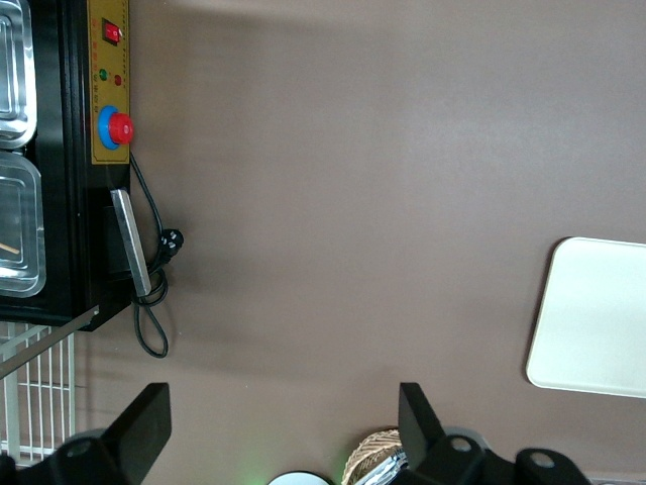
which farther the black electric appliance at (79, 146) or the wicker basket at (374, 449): The wicker basket
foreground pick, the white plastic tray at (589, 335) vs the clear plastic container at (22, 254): The clear plastic container
